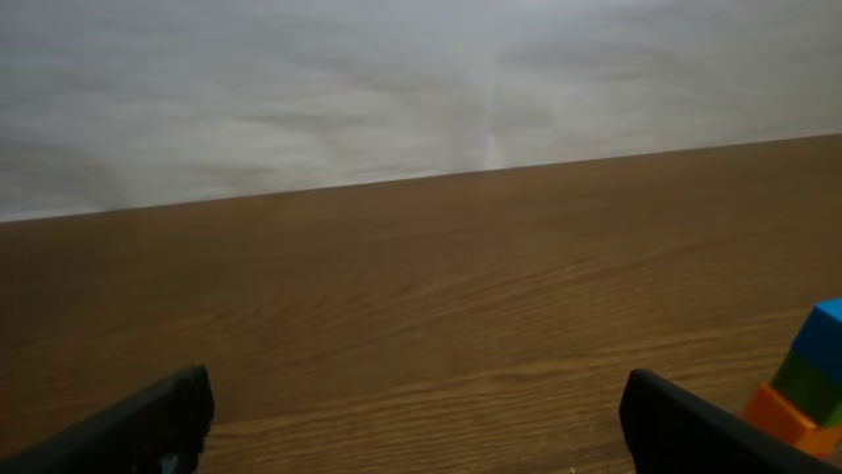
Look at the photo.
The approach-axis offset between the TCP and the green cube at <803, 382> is 10.0 centimeters.
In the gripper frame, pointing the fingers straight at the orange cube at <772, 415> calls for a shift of 18.8 centimeters right and 11.3 centimeters down.
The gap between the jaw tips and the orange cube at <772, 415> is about 24.3 centimeters.
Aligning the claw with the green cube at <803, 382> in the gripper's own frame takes 19.1 centimeters right and 8.6 centimeters down.
